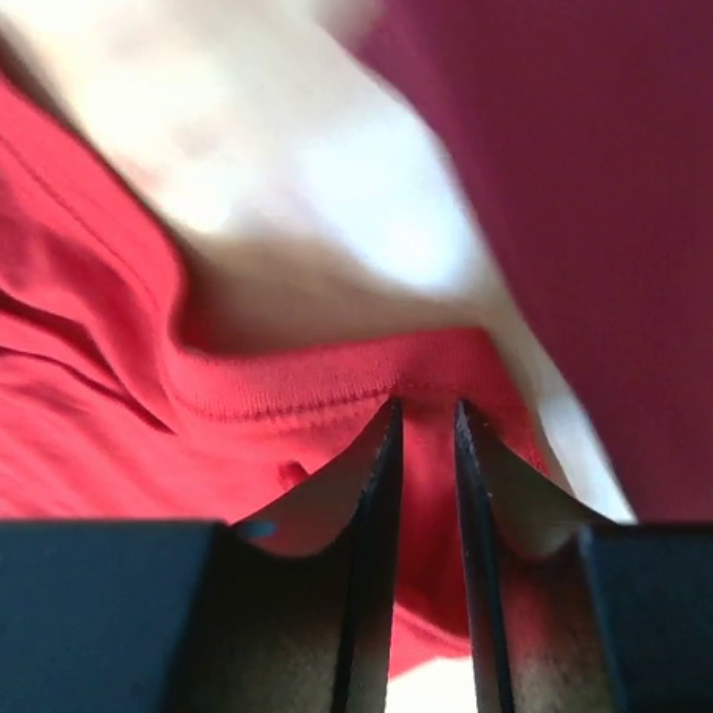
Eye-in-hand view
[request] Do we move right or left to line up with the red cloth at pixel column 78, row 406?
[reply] left
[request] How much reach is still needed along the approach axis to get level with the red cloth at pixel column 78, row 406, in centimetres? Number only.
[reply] 1.7
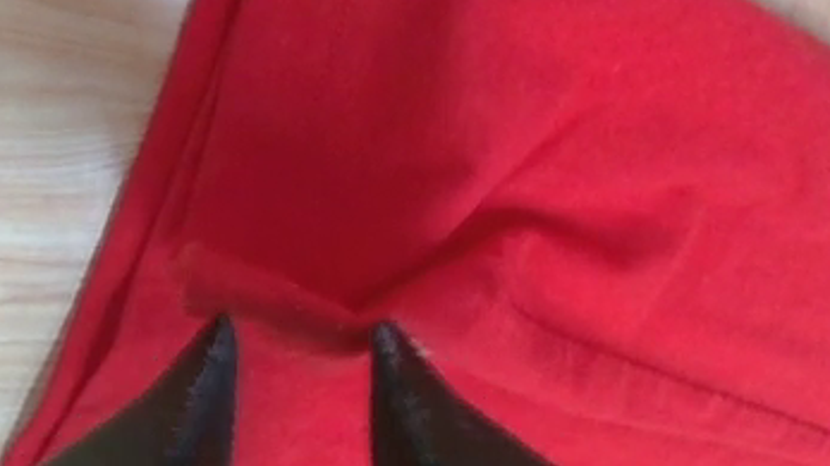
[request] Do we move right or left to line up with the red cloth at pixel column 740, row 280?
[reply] right
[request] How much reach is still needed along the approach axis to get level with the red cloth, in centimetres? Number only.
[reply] 6.8
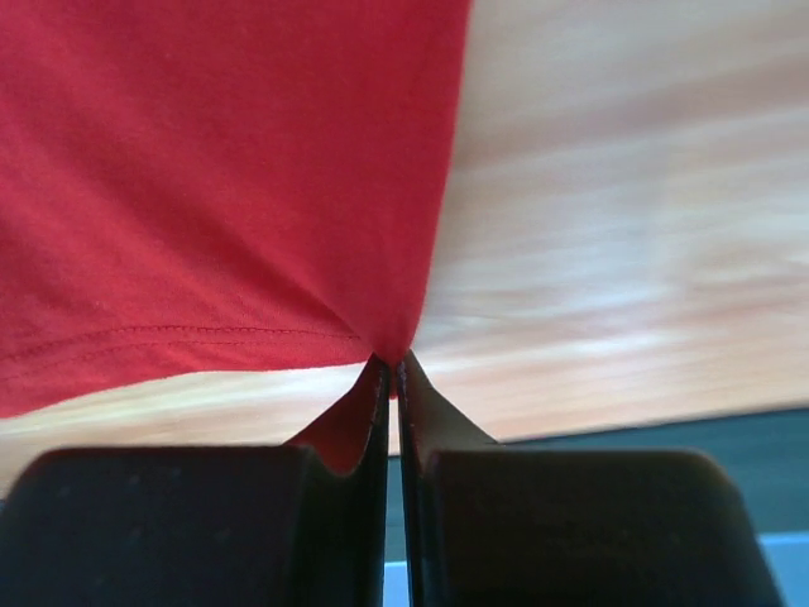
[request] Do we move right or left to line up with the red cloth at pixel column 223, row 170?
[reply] left
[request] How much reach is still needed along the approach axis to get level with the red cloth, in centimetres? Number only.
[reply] 0.8
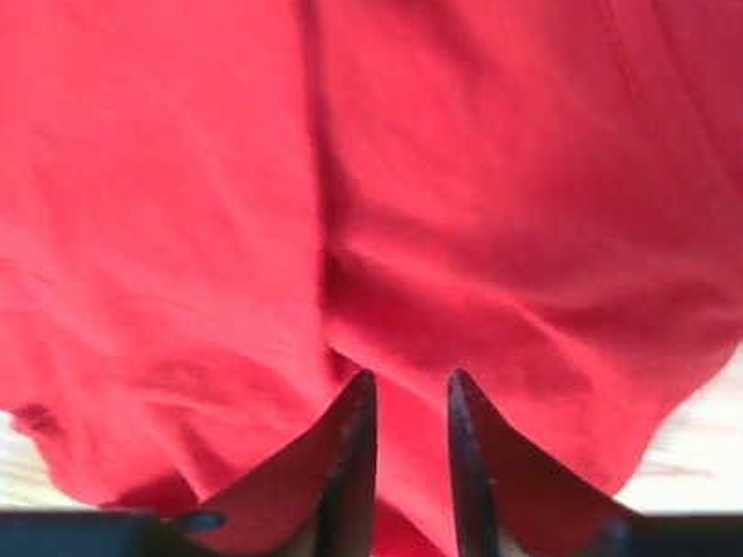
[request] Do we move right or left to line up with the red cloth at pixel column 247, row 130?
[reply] left
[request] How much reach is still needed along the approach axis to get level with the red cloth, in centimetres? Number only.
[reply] 5.0
